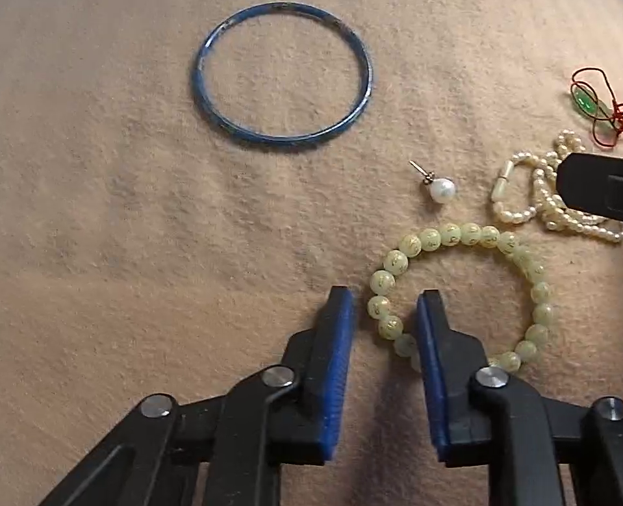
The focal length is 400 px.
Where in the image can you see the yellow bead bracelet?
(460, 297)

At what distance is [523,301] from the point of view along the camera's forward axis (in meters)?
0.126

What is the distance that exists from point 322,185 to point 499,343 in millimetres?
81

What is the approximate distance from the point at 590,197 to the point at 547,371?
0.207ft

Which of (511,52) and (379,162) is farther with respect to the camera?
(511,52)

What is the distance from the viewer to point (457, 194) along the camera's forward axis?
13.4cm

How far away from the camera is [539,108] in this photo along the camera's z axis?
0.485 feet

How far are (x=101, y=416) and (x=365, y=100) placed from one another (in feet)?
0.470

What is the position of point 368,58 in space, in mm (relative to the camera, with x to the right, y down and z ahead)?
(21, -78, 145)

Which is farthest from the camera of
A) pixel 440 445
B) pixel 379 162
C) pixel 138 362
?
pixel 379 162

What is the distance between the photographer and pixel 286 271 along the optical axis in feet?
0.406

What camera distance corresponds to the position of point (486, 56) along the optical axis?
153 millimetres

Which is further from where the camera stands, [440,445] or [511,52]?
[511,52]

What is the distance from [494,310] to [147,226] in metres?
0.118

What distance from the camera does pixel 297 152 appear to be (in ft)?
0.439

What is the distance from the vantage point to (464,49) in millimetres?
152

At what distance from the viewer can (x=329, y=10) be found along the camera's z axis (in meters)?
0.152

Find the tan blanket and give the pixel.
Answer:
[54, 212]

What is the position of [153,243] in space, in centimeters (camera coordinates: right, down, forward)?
(-5.1, -0.2, 12.2)
